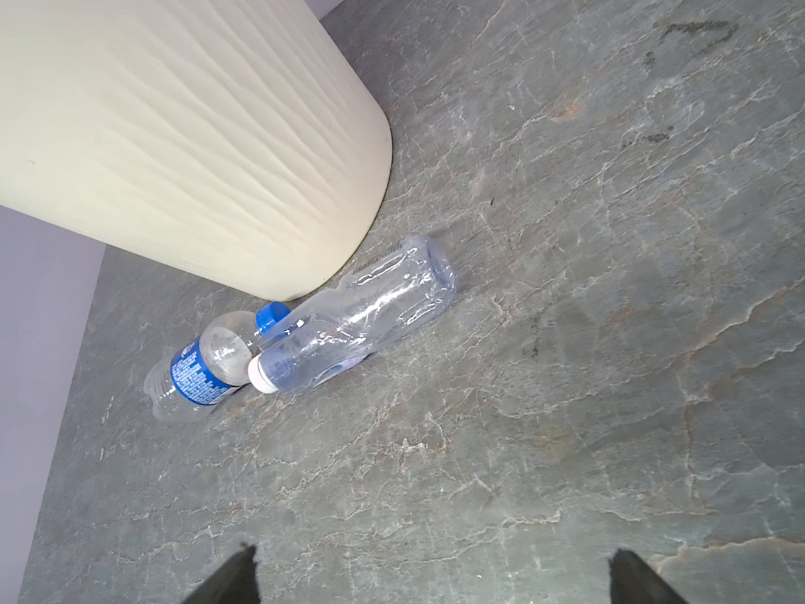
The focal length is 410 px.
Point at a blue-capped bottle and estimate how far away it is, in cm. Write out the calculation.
Pixel: (201, 375)
Opposite edges: (153, 412), (287, 307)
Size in the image = sqrt((287 - 153)^2 + (412 - 307)^2) = 170 px
Physical size ≈ 15.9 cm
Depth = focal length * physical size / size in the image = 410 * 15.9 / 170 = 38.3 cm
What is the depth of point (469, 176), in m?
0.322
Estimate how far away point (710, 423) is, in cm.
20.0
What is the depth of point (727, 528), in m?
0.187
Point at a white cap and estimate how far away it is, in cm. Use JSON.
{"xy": [258, 378], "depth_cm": 33.0}
